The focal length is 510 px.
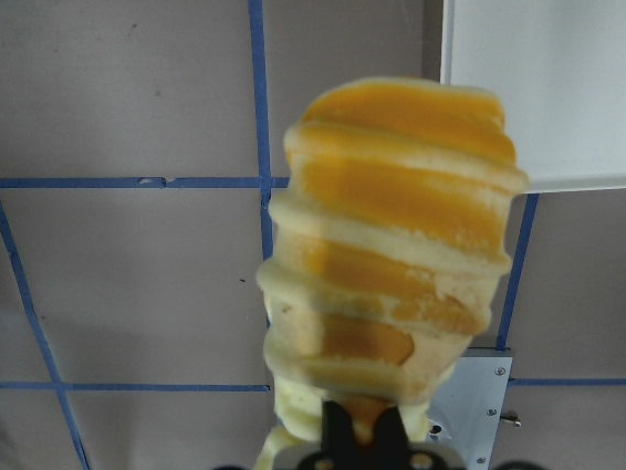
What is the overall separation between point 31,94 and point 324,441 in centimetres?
40.8

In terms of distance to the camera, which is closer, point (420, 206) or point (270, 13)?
point (420, 206)

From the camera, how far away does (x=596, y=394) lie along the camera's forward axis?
1.864 ft

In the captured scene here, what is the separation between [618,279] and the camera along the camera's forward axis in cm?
49.5

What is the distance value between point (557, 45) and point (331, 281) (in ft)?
1.153

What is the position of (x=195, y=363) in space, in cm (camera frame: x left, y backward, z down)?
(12.8, -55.9, 13.9)

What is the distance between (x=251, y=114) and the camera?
42.5 cm

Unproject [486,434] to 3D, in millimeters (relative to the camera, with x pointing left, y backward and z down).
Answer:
(-200, -591, 230)

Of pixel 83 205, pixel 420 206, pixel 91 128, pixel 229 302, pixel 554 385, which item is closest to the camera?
pixel 420 206

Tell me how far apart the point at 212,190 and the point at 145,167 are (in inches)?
2.38

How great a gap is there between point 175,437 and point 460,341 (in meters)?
0.564

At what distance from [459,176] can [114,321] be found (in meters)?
0.481

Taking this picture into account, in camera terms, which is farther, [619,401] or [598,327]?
[619,401]

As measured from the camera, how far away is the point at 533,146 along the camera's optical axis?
42.9 cm

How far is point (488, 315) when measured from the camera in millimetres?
140

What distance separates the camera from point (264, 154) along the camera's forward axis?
0.441m

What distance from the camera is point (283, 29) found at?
39.2 centimetres

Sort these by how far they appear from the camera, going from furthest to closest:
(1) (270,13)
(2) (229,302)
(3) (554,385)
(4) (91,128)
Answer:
(3) (554,385) → (2) (229,302) → (4) (91,128) → (1) (270,13)

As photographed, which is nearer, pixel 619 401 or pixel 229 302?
pixel 229 302

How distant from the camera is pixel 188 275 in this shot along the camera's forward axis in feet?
1.652

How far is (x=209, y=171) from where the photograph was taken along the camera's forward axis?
0.450 meters

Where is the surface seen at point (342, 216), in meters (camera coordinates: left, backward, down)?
(-0.008, -0.132, -0.005)

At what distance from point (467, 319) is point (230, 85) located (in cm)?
33.0
